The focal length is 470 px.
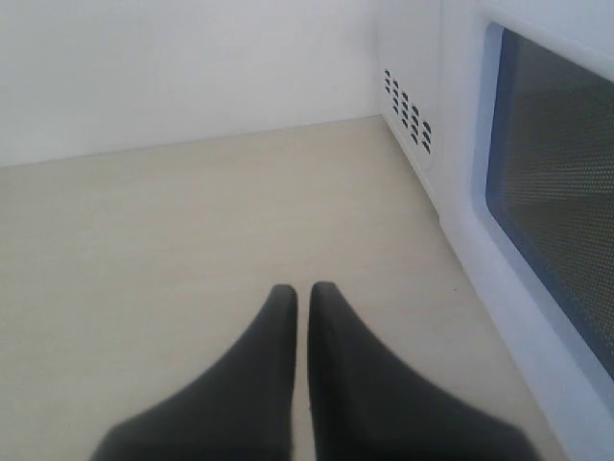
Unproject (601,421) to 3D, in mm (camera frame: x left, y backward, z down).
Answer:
(-131, -211, 94)

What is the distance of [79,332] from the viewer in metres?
0.373

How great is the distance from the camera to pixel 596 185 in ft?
0.701

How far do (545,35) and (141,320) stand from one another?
33.1cm

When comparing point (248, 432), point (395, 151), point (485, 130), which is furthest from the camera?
point (395, 151)

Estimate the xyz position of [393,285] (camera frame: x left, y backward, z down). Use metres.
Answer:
(-0.069, -0.371, 0.060)

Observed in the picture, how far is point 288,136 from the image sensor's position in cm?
62.2

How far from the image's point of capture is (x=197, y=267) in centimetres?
42.1

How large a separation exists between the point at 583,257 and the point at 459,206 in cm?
13.4

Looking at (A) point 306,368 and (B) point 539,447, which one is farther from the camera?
(B) point 539,447

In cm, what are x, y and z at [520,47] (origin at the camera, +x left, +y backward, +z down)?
(-11.6, -25.8, -8.7)

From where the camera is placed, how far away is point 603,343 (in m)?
0.217

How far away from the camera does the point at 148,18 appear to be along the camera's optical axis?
1.768 feet

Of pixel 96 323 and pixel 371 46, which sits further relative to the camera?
pixel 371 46

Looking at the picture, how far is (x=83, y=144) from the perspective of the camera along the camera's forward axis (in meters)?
0.624

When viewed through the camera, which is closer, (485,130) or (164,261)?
(485,130)

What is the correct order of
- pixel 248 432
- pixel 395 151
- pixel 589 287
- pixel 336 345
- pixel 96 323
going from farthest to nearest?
pixel 395 151, pixel 96 323, pixel 589 287, pixel 336 345, pixel 248 432

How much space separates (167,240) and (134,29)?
0.843 ft

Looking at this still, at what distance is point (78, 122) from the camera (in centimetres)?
60.5

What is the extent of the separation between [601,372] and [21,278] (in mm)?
456

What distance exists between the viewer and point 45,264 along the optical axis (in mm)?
454

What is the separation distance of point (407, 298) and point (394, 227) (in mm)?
90

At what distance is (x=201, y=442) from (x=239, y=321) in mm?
319
